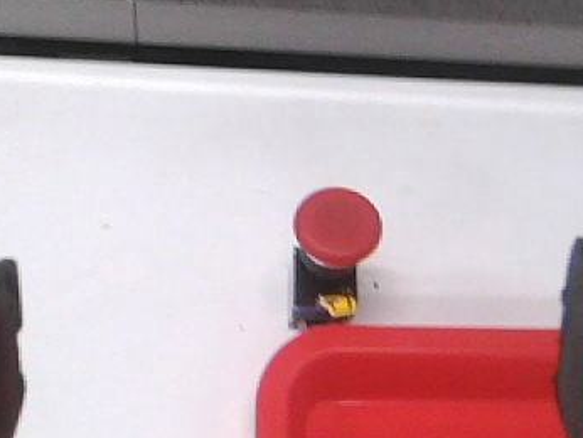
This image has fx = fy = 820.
The spot at pixel [417, 85] sits 507 millimeters from the camera.
The spot at pixel [353, 384] sits 386 millimeters from the camera.
The spot at pixel [160, 351] sits 399 millimeters from the camera.
The spot at pixel [282, 61] sits 507 millimeters from the camera.
The spot at pixel [359, 364] sits 379 millimeters from the camera.
The spot at pixel [214, 39] sits 491 millimeters from the camera.
